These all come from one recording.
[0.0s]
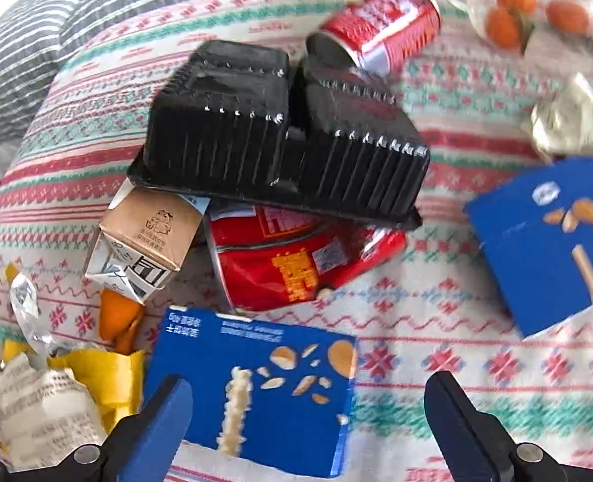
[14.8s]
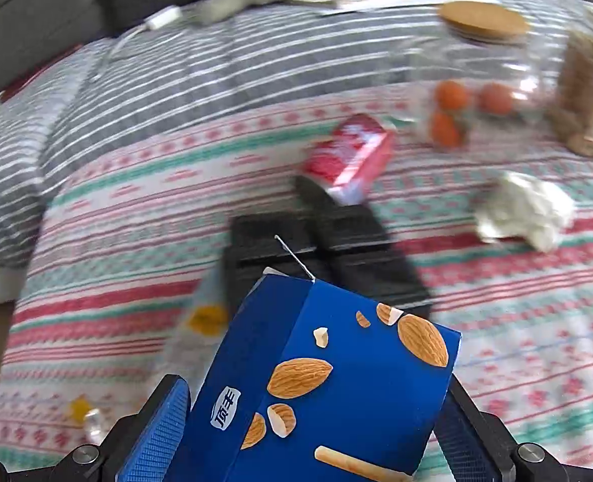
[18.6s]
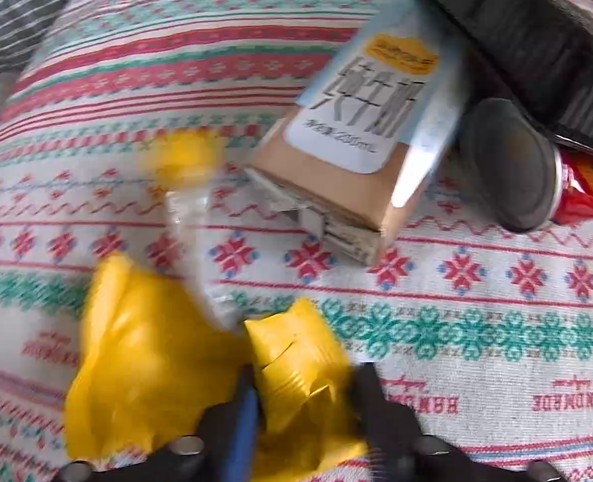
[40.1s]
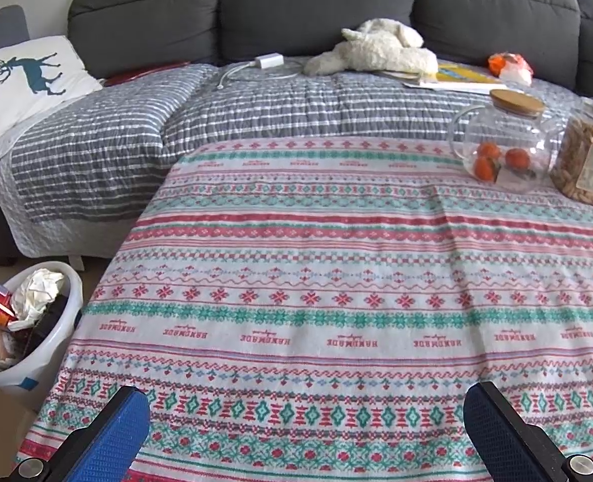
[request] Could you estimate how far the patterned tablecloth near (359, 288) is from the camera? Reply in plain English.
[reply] Looking through the camera, the patterned tablecloth near (359, 288) is about 32.7cm away.
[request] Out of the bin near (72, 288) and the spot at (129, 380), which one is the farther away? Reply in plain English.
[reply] Of the two, the bin near (72, 288) and the spot at (129, 380), the farther is the bin near (72, 288).
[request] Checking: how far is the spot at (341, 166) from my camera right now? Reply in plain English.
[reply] Measured from the camera, the spot at (341, 166) is 51.3cm away.
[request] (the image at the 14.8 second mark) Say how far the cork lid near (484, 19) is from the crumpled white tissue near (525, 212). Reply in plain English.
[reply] Measured point to point, the cork lid near (484, 19) and the crumpled white tissue near (525, 212) are 16.5cm apart.
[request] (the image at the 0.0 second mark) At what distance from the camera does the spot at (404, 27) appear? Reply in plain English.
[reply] The estimated depth of the spot at (404, 27) from the camera is 17.8cm.
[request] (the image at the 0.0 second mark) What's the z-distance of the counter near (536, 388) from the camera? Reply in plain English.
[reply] The counter near (536, 388) appears at a camera distance of 12.1cm.
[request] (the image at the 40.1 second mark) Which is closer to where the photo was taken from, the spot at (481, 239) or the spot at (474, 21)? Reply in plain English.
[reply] Of the two, the spot at (481, 239) and the spot at (474, 21), the one nearest the camera is the spot at (481, 239).
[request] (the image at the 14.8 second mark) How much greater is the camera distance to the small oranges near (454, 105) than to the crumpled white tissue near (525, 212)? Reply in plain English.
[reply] Relative to the crumpled white tissue near (525, 212), the small oranges near (454, 105) is further back by 6.4cm.
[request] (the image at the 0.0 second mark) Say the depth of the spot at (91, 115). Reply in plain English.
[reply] From the lens, the spot at (91, 115) is about 27.2cm away.
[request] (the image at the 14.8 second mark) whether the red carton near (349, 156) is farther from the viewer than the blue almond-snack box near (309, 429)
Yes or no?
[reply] yes
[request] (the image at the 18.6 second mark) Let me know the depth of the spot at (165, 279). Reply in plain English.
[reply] The spot at (165, 279) sits 13.0cm from the camera.
